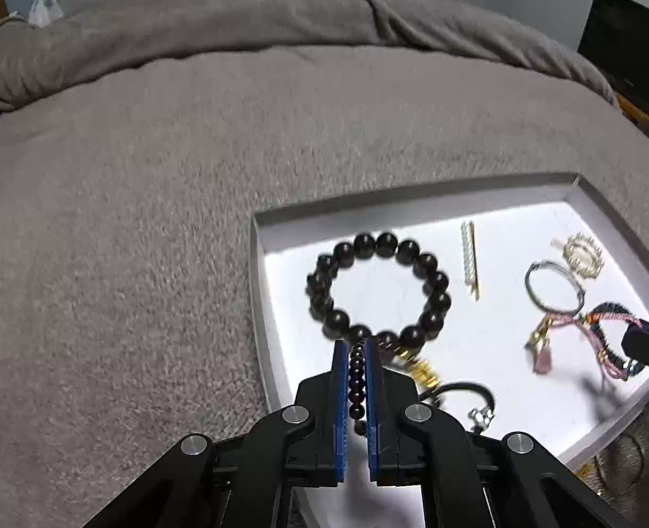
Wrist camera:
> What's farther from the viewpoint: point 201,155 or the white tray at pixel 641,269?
point 201,155
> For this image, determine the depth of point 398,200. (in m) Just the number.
0.213
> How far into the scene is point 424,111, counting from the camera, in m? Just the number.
0.355
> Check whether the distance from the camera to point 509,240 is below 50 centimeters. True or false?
true
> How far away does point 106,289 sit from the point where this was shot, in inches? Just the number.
7.6
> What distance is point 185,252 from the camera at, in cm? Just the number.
21.4
